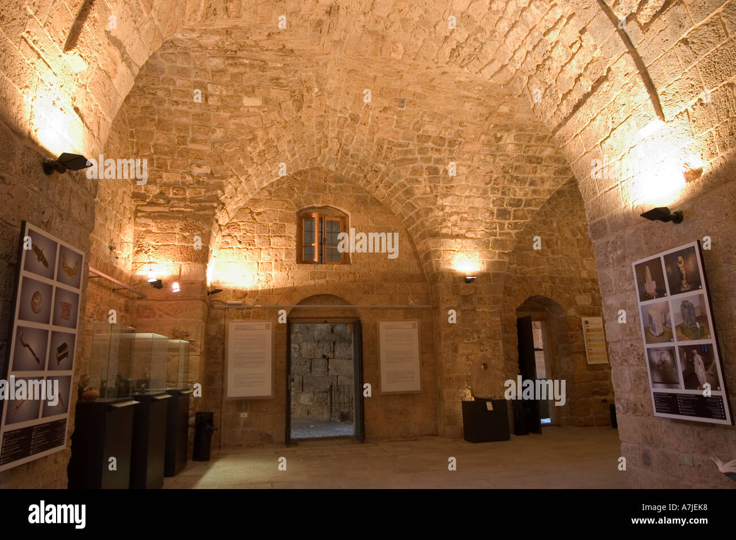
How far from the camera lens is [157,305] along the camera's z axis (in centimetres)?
654

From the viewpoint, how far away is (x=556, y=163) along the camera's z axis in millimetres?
7523

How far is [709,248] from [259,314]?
242 inches

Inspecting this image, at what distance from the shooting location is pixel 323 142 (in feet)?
24.0

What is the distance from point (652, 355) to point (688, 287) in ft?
1.87

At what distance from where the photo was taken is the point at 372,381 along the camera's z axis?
311 inches

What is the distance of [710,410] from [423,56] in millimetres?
3912

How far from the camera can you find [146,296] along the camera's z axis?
648 cm

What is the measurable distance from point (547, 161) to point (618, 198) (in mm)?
4121

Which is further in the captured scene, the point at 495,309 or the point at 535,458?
the point at 495,309

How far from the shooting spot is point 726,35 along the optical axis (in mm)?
2674

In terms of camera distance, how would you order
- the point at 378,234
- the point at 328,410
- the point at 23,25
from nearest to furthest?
the point at 23,25, the point at 378,234, the point at 328,410

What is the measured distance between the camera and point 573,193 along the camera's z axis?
31.8 ft

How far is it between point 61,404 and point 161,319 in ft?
13.2

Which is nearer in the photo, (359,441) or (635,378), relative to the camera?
(635,378)

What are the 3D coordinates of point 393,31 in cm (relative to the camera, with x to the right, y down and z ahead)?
(25, -238, 473)

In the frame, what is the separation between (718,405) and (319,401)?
376 inches

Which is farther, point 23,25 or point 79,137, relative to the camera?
point 79,137

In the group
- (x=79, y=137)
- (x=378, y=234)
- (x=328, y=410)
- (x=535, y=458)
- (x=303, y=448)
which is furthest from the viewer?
(x=328, y=410)

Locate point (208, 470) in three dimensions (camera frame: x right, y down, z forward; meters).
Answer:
(-1.90, 2.39, 5.64)

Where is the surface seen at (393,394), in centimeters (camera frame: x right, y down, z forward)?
(42, 207, 792)

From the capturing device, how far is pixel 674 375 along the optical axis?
3092 millimetres

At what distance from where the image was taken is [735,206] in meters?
2.69
